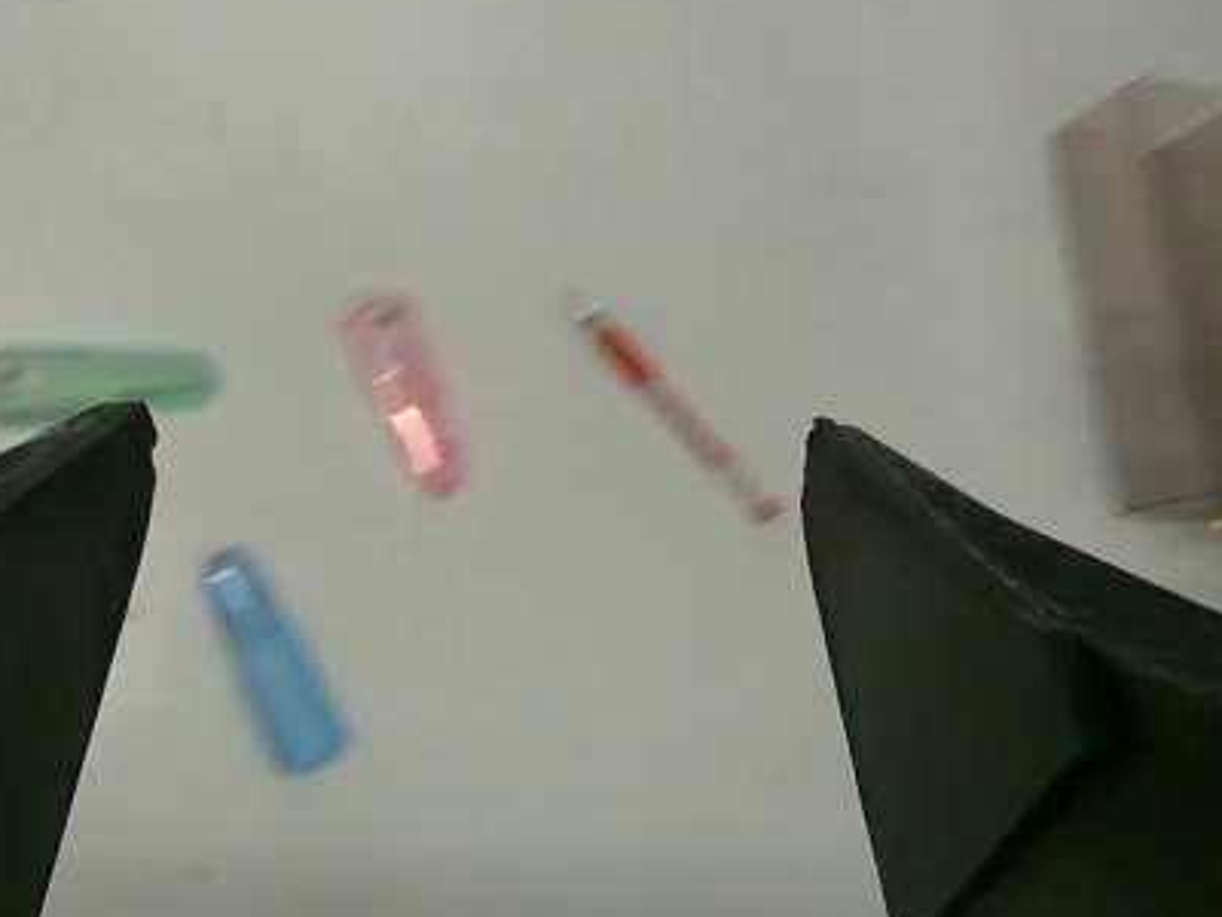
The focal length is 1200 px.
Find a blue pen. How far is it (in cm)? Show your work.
Pixel: (279, 670)
Edges: (222, 551), (319, 765)
Size in pixels = sqrt((319 - 222)**2 + (765 - 551)**2) = 235 px
Physical size ~ 8.5 cm
Distance = focal length * physical size / size in pixels = 1200 * 8.5 / 235 = 43.4 cm
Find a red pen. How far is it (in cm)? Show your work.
Pixel: (624, 356)
Edges: (570, 294), (769, 517)
Size in pixels = sqrt((769 - 570)**2 + (517 - 294)**2) = 299 px
Physical size ~ 13.5 cm
Distance = focal length * physical size / size in pixels = 1200 * 13.5 / 299 = 54.2 cm
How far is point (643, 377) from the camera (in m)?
0.54
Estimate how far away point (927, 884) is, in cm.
10.4
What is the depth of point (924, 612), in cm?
10.4
